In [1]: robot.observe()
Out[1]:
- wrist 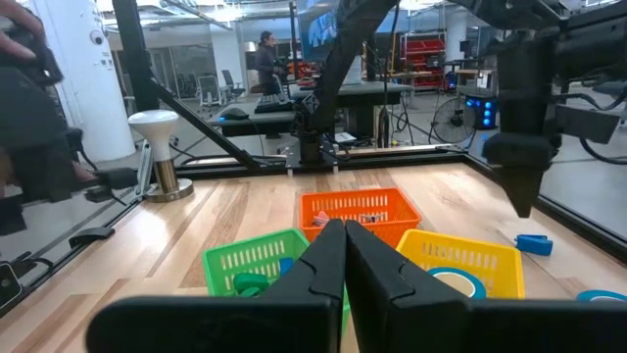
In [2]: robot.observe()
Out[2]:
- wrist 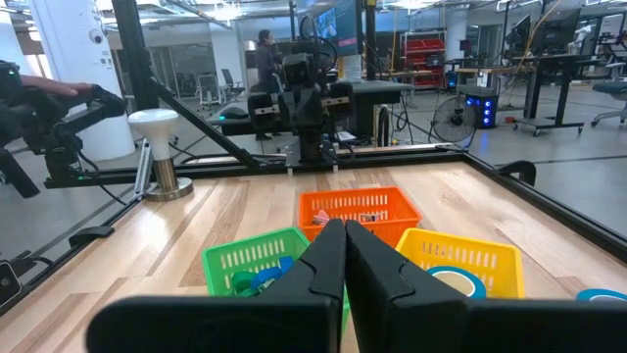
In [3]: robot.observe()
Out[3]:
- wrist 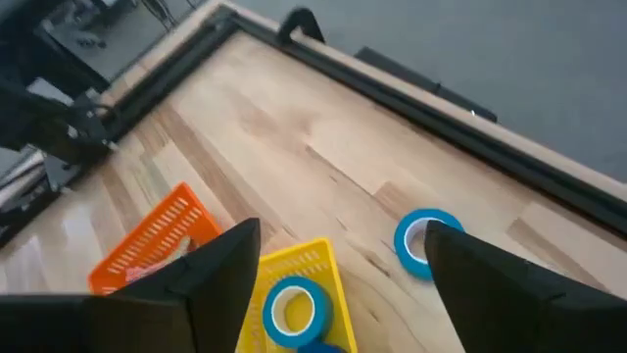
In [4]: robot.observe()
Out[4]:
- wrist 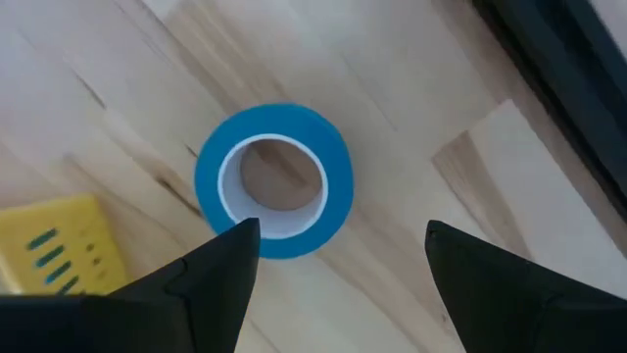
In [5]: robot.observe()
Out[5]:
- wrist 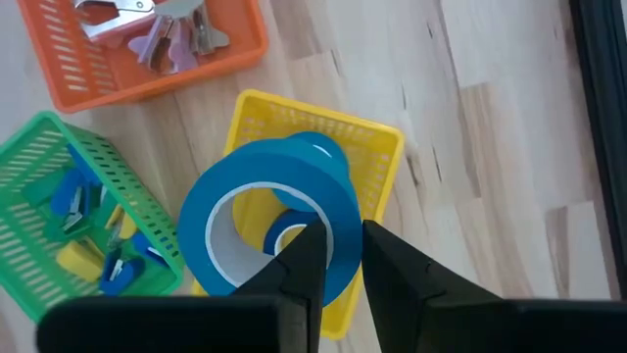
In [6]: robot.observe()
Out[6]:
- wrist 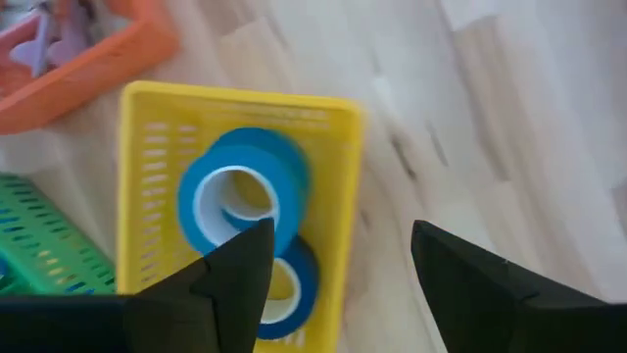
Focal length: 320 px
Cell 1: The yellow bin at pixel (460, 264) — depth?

0.34m

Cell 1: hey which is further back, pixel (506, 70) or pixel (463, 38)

pixel (463, 38)

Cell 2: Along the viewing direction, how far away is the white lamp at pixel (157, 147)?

0.63m

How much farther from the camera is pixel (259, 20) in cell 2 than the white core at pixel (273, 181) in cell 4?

3.72m

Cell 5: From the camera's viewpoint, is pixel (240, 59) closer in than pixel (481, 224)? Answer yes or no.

yes

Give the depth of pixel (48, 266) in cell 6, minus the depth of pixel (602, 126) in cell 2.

-3.42m

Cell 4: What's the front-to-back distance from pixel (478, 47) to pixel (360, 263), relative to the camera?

0.03m

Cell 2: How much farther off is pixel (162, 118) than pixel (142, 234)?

0.09m

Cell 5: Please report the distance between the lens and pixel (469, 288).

0.06m

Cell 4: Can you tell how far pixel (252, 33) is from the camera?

0.13m

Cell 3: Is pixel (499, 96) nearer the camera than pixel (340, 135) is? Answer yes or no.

no

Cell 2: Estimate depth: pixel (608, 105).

4.07m

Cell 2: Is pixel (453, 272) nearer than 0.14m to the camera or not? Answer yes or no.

no

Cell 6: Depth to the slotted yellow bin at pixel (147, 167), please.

0.16m

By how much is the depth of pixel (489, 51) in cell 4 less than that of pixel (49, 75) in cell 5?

0.09m

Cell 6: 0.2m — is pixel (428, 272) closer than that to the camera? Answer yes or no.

yes

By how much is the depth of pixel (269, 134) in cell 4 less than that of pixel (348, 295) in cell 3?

0.19m

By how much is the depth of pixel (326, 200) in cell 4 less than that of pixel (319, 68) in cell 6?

0.07m

